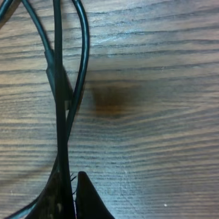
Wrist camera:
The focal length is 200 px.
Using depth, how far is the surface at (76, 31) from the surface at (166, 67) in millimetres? 62 mm.
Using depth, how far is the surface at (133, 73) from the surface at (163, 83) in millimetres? 20 mm.
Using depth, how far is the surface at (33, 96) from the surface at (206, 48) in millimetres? 115 mm.
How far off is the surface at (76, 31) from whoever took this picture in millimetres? 127 mm.
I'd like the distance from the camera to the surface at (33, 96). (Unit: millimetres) 133 mm.
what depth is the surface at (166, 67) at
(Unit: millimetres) 134 mm.
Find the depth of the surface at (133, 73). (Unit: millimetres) 133 mm.
